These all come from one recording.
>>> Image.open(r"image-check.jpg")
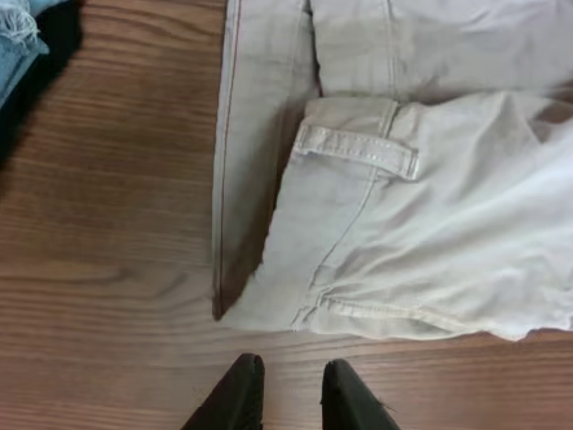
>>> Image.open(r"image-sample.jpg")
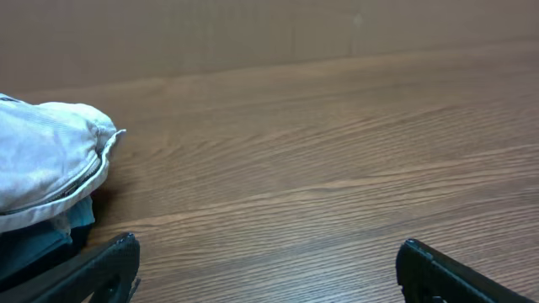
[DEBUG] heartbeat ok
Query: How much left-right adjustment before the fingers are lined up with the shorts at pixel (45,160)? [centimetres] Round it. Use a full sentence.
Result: The arm's lateral step to align the jaws with the shorts at pixel (45,160) is 16 centimeters left.
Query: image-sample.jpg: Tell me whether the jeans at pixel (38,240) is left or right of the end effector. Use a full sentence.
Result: Relative to the end effector, the jeans at pixel (38,240) falls on the left.
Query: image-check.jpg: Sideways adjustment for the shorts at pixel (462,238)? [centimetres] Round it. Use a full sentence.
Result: Seen from the wrist camera, the shorts at pixel (462,238) is offset from the fingertips by 10 centimeters right.
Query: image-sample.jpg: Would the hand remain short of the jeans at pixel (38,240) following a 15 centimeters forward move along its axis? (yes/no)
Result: No.
